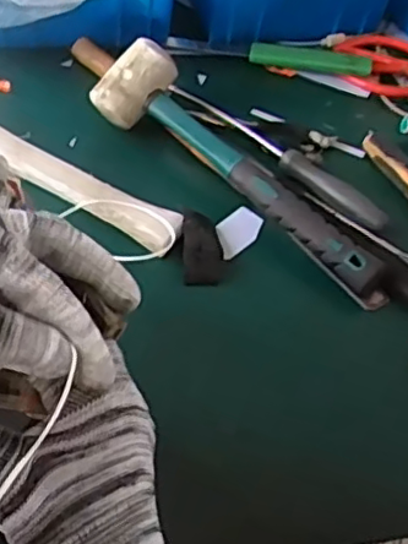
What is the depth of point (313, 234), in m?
0.539
